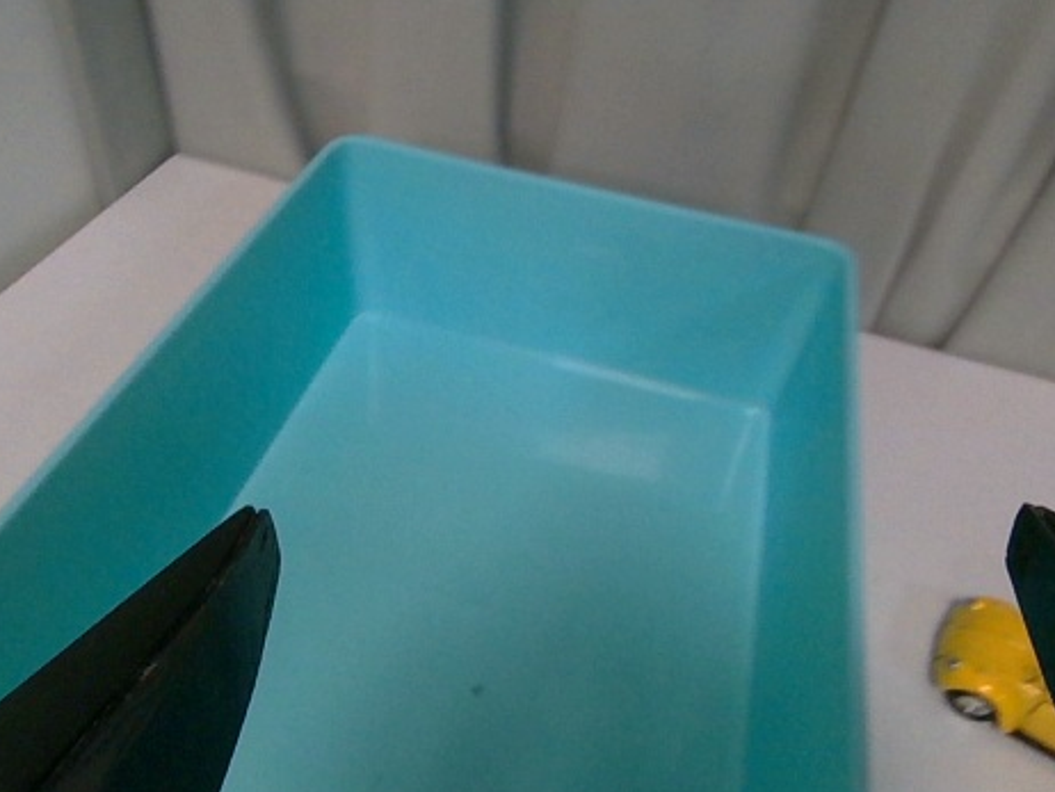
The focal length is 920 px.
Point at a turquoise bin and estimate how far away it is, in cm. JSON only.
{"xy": [535, 414], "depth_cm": 43.7}
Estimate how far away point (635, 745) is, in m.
0.32
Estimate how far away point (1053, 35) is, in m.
0.38
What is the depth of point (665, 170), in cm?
46.9
